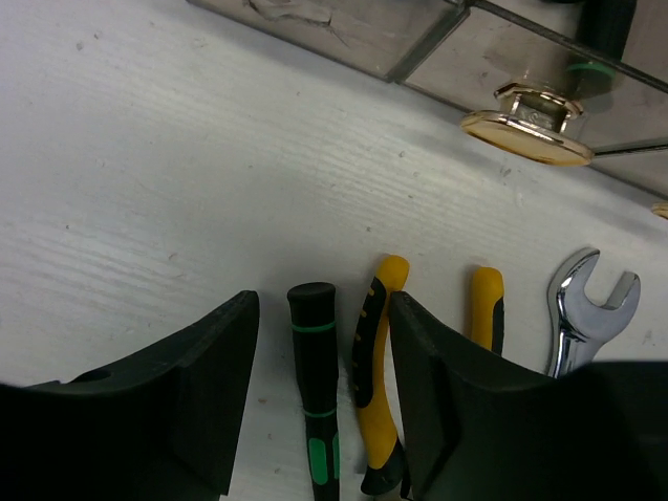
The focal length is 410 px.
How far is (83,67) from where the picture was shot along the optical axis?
135 millimetres

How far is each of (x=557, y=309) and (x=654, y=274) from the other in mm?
50

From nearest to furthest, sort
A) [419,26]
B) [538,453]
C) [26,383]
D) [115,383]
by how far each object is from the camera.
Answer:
[538,453]
[115,383]
[419,26]
[26,383]

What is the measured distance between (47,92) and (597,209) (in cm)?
20.8

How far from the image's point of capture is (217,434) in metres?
0.100

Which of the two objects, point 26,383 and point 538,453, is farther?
point 26,383

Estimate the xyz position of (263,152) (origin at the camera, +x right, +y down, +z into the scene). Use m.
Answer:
(-0.025, -0.035, 0.146)

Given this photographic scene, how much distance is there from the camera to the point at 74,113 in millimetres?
136

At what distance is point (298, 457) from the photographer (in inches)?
6.36

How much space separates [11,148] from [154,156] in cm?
4.5

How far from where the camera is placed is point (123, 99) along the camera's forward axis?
138 mm

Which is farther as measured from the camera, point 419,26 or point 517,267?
point 517,267

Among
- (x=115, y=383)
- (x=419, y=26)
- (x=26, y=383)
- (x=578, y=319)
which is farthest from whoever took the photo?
(x=578, y=319)

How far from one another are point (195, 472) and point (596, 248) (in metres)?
0.169

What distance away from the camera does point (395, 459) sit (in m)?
0.159

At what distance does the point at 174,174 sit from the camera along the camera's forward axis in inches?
5.62

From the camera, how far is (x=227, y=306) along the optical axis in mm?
127

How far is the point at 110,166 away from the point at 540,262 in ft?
0.546

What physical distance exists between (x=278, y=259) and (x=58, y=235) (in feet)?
0.248

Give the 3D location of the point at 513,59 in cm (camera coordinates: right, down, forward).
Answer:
(4.5, -4.8, 10.2)

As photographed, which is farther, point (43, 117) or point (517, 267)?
point (517, 267)

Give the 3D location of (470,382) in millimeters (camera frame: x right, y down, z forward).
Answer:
(21, 21, 64)

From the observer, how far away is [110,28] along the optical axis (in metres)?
0.135
